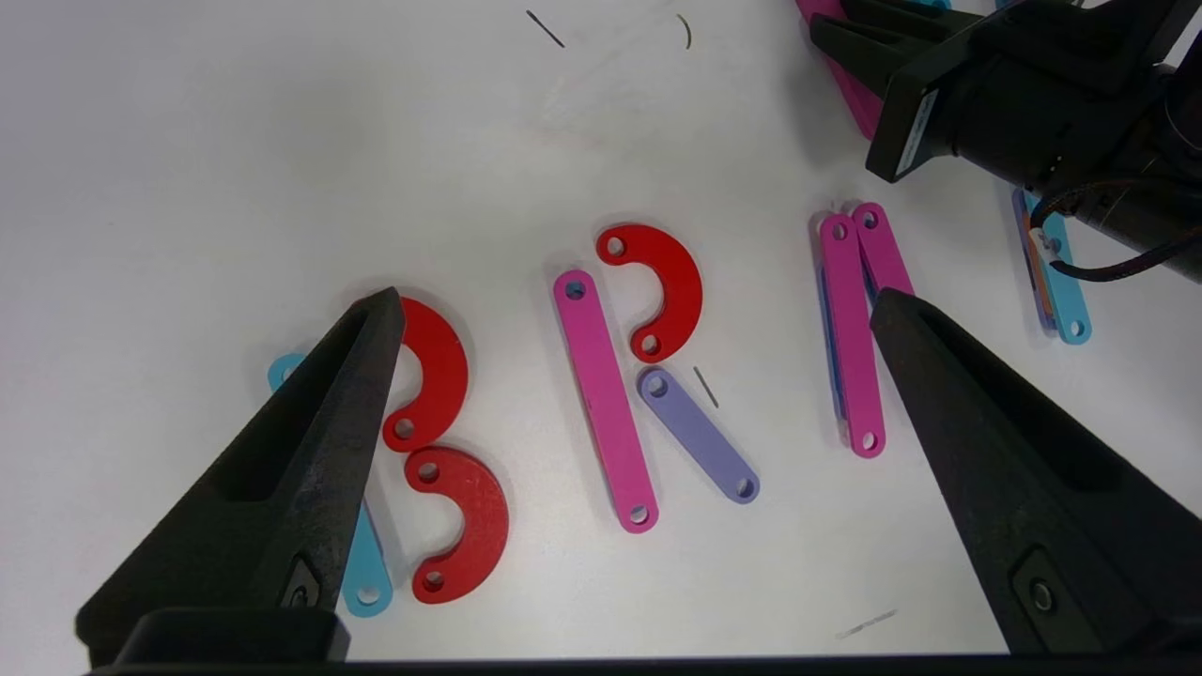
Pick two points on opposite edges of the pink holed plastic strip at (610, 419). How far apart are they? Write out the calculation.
True size ≈ 13.1 cm
Opposite edges: (569, 271), (642, 532)
Size in pixels = √((642 − 569)² + (532 − 271)²) = 271 px
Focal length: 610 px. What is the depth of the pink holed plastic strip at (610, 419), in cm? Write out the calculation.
Depth = focal length × true size / size in pixels = 610 × 13.1 / 271 = 29.5 cm
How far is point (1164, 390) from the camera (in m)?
0.381
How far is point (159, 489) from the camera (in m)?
0.255
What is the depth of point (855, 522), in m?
0.333
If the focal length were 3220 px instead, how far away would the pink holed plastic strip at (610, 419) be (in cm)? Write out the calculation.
Depth = focal length × true size / size in pixels = 3220 × 13.1 / 271 = 155.7 cm
